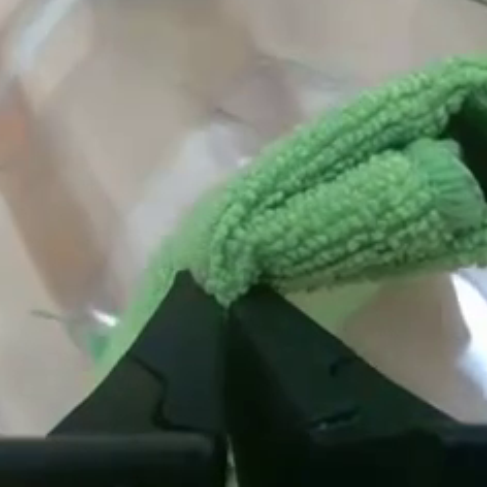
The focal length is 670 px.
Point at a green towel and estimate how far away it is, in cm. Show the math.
Location: (444, 176)
Edges: (314, 122), (377, 279)
Span in the image = √((377 − 314)² + (279 − 122)²) = 169 px
True span ≈ 2.6 cm
Depth = focal length × true span ÷ span in the image = 670 × 2.6 ÷ 169 = 10.3 cm
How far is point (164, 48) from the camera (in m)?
0.299
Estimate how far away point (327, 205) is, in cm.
9.7
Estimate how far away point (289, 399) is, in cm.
6.6
